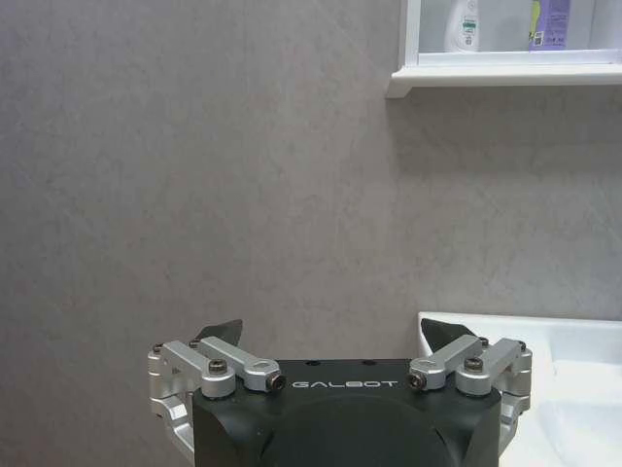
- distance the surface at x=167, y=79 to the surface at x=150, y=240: 0.286 m.
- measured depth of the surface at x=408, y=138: 0.629 m.
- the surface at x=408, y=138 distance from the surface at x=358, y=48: 0.166 m.
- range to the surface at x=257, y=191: 0.672 m.
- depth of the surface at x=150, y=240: 0.706 m.
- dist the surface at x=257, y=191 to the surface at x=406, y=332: 0.367 m.
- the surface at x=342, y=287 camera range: 0.690 m.
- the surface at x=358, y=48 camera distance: 0.613 m.
